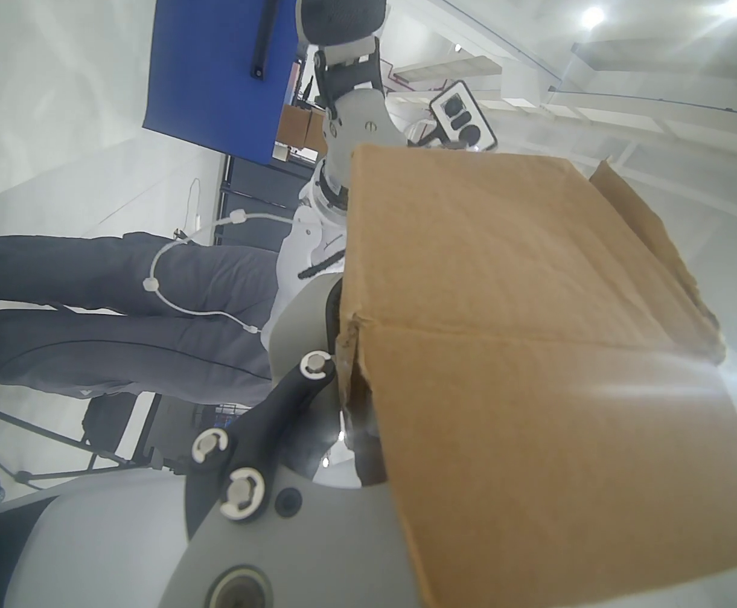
- From the camera, how far is point (114, 229)?
A: 100 inches B: 62 inches
- B
- Quick check: how far is point (90, 506) from point (512, 19)?
A: 175 inches B: 328 inches
- B
- Is point (90, 506) nearer to the camera than point (38, 244), or the other way round?
A: point (38, 244) B: point (90, 506)
- B
- Depth-wise, point (50, 260) or point (512, 19): which comes first?
A: point (512, 19) B: point (50, 260)
- B
- From the camera, how far is point (47, 373)?
A: 22 inches B: 13 inches C: 69 inches D: 39 inches
- A
